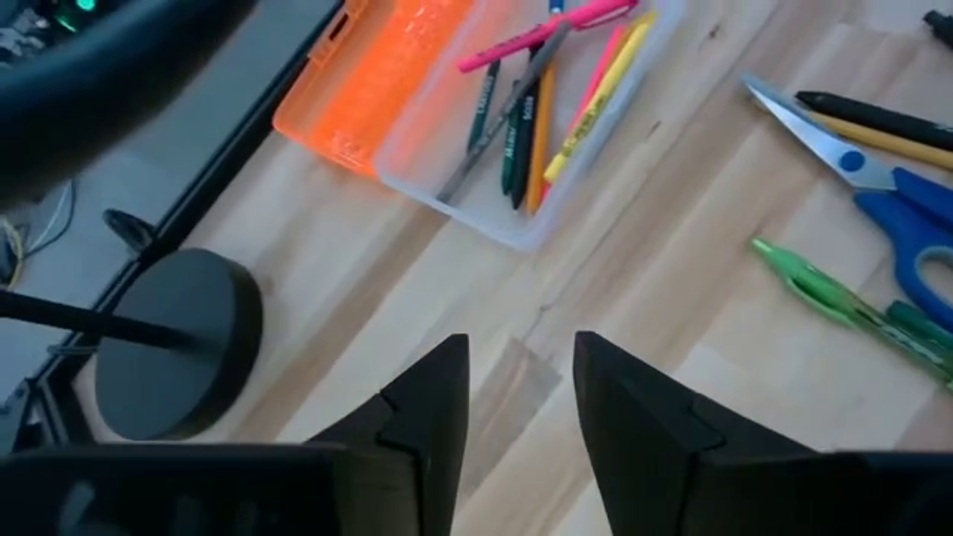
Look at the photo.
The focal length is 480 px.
If the robot turns its camera a little to the left, does the yellow pencil located at 644,23 move toward the middle of the view?
(1) no (2) yes
Answer:
1
Which side edge of the frame is the blue-handled scissors located at 904,201 farthest from: right or left?
(1) right (2) left
Answer:
2
Passing an item from the spot of the blue-handled scissors located at 904,201 to the spot of the yellow pencil located at 644,23, which image direction does it move: right or left?
(1) right (2) left
Answer:
2
For the dark grey pen located at 538,66 to have a larger x coordinate than the green pen located at 825,295, which way must the x-axis increase across the image: right or left?
(1) right (2) left
Answer:
2
